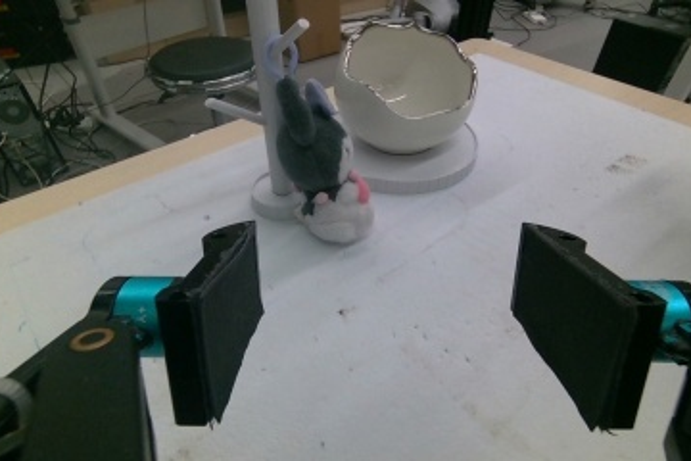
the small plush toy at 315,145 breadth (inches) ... 2.0
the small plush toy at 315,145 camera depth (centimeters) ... 28.6
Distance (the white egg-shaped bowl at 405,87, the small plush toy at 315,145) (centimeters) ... 20.3
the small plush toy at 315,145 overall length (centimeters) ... 12.4
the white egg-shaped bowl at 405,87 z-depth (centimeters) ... 44.5
